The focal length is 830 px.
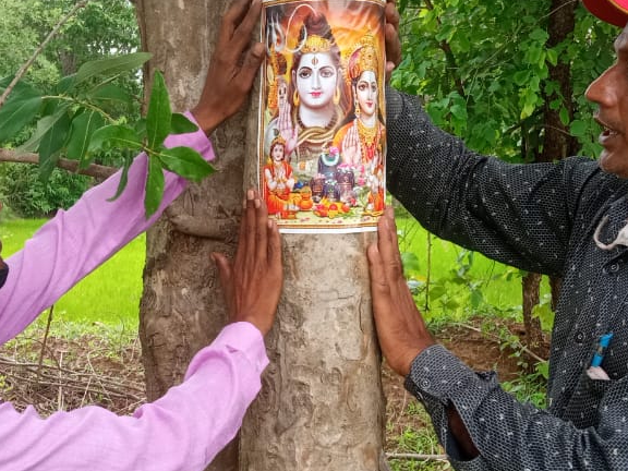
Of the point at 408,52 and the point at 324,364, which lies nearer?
the point at 324,364

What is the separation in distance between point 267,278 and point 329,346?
160 mm

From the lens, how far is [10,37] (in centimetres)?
1766

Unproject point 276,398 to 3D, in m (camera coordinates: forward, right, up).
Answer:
(1.47, -0.07, -0.29)

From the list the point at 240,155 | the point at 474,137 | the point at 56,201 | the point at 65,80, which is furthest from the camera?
the point at 56,201

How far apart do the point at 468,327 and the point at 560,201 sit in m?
4.99

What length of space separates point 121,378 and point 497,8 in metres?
3.44

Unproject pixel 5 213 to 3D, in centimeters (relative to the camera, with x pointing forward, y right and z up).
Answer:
(1618, -605, 44)

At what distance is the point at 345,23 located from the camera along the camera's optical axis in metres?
1.42

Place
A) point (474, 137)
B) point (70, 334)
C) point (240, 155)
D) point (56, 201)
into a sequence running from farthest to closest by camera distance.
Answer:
point (56, 201) → point (70, 334) → point (474, 137) → point (240, 155)

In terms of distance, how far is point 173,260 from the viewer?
67.1 inches

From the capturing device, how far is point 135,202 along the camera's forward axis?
175cm

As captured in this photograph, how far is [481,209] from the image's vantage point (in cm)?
195

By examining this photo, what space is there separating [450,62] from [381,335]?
3520 millimetres

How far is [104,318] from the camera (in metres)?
8.20

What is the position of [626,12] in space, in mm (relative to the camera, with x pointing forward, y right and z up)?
(1476, 550, 393)

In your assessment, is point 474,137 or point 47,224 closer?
point 47,224

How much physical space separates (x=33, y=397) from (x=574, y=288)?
4.36m

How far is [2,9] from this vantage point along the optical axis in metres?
17.9

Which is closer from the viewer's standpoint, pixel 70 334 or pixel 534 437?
pixel 534 437

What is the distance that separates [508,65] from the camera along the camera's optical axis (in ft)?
14.1

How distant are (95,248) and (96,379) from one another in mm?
4027

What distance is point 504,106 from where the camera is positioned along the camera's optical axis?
434cm
